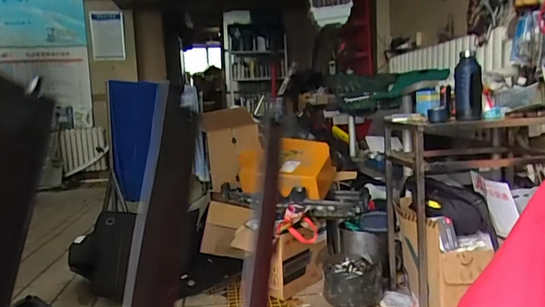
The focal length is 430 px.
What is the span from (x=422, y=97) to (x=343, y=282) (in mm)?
885

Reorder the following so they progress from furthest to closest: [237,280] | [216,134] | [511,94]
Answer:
[216,134], [237,280], [511,94]

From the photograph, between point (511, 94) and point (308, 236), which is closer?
point (511, 94)

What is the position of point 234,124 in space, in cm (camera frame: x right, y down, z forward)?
(-21.2, -16.4, 243.1)

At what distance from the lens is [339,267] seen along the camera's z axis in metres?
1.982

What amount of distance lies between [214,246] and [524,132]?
1.656m

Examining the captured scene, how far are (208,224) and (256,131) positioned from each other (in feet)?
2.074

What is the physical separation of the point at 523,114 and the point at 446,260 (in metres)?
0.644

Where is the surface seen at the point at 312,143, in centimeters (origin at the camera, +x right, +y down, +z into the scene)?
(23.1, -5.5, 251.1)

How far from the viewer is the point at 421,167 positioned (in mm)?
1665

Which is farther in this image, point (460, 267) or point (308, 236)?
point (308, 236)

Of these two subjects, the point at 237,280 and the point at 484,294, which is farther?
the point at 237,280

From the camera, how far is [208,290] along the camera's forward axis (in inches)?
86.88

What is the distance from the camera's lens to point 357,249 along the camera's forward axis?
227.6cm

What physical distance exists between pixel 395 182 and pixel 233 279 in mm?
994

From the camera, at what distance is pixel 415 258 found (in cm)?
170.8

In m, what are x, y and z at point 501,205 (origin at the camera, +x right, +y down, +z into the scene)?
(0.871, 0.196, 1.646)

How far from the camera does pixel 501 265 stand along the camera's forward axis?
0.339 metres

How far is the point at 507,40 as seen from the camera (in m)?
2.189

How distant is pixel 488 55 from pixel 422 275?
4.080 ft

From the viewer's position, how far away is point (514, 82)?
205.7cm

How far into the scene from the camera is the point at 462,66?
1697mm

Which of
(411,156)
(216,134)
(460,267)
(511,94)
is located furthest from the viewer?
(216,134)
